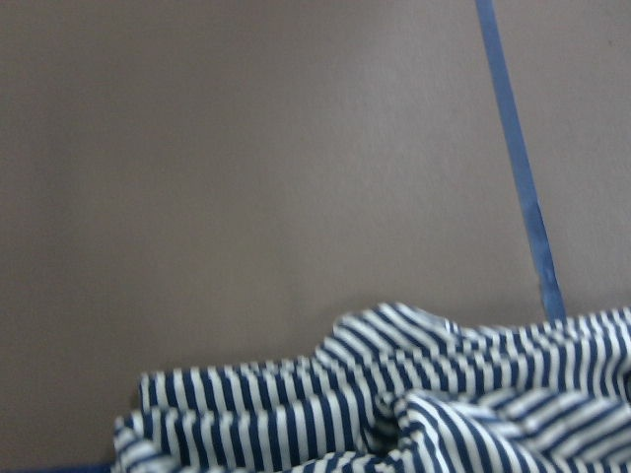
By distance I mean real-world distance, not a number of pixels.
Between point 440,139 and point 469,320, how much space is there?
0.284 feet

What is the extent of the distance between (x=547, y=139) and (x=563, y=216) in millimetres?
41

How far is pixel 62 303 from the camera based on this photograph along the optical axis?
0.176 m

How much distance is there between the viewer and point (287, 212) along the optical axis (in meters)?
0.198

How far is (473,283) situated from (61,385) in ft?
0.558

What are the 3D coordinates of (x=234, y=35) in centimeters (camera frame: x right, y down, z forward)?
(-3.9, -9.7, 21.9)

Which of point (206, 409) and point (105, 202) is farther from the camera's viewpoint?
point (105, 202)

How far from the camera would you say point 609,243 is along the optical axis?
0.220 m

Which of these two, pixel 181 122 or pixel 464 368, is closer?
pixel 464 368

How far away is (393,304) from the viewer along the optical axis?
0.194 m

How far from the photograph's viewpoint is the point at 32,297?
175 millimetres

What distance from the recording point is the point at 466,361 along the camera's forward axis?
17.2 cm

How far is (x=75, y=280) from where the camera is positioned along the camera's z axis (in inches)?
7.03

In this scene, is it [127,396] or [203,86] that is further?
[203,86]

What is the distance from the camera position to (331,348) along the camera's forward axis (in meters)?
0.175

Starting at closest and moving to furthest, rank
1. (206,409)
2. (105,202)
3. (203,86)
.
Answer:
(206,409), (105,202), (203,86)

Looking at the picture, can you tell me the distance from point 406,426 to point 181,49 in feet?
0.614

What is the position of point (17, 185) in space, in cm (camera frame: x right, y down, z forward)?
(-12.1, -2.2, 18.5)

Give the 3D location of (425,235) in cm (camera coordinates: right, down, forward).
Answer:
(4.9, -0.2, 20.6)

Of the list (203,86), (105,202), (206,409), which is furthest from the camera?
(203,86)

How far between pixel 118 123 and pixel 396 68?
134 millimetres

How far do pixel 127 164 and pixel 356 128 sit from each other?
103 millimetres

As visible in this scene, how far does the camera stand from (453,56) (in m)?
0.236
